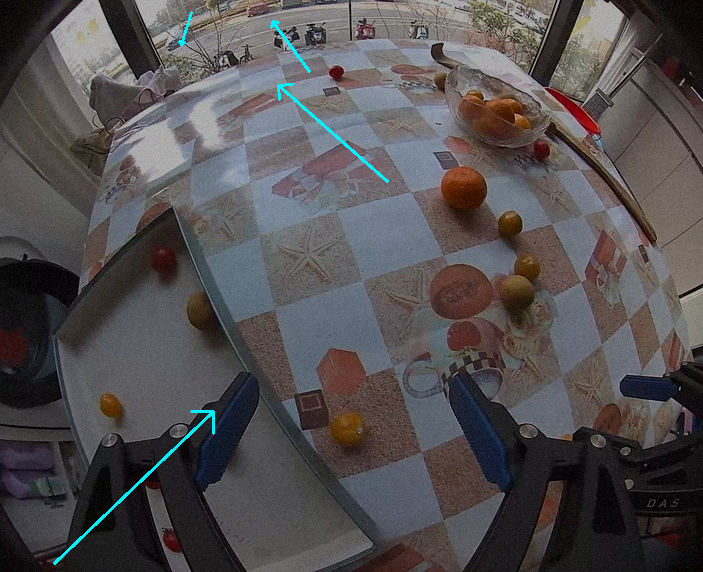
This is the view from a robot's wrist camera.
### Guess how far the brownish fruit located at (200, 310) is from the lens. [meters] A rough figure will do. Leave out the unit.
0.16

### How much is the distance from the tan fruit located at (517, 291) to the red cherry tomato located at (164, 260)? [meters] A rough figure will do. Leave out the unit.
0.28

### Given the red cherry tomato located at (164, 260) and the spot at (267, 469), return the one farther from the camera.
red cherry tomato located at (164, 260)

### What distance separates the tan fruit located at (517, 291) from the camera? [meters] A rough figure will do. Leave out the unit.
0.17

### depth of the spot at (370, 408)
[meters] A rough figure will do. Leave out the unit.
0.17

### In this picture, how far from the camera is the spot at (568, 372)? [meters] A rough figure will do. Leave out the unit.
0.17

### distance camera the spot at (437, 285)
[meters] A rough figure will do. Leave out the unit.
0.19

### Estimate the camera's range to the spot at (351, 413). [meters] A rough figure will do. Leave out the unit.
0.16

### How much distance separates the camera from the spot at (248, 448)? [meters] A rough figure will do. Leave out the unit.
0.16

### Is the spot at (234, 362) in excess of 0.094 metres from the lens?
yes

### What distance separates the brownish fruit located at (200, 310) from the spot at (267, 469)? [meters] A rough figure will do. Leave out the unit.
0.12

